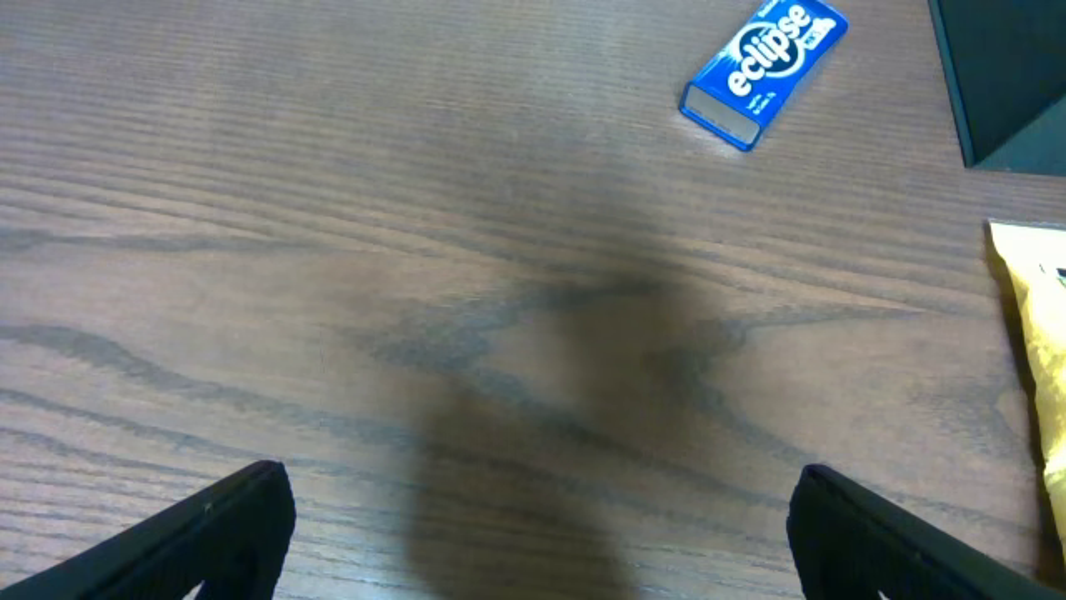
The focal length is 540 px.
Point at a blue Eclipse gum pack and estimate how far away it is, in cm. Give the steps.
Pixel: (735, 97)
Edge pixels: (734, 40), (793, 89)
Span in the image = sqrt((793 - 734)^2 + (89 - 40)^2) = 77 px
Actual span ≈ 3.4 cm
Depth = focal length * actual span / span in the image = 540 * 3.4 / 77 = 23.8 cm
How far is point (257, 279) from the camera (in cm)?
21.9
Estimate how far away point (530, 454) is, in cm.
19.4
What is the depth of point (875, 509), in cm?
7.3
